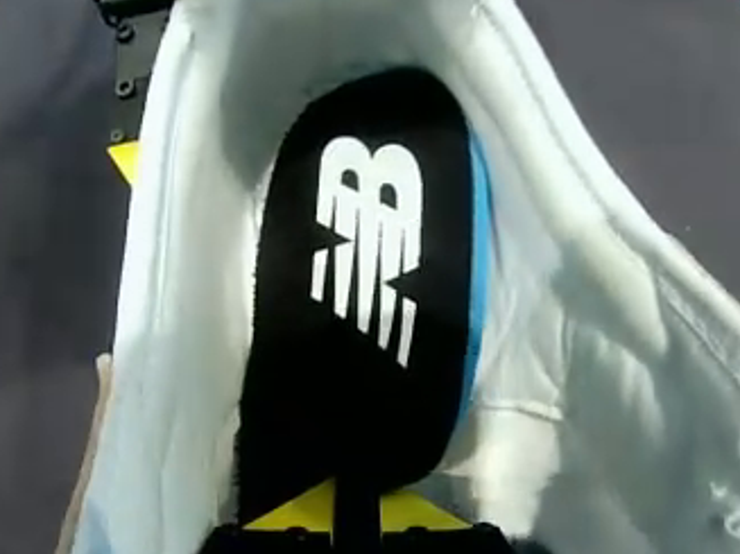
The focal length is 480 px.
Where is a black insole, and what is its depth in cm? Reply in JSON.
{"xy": [365, 247], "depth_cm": 11.7}
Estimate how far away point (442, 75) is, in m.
0.101
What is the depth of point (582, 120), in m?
0.170
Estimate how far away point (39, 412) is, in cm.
14.5
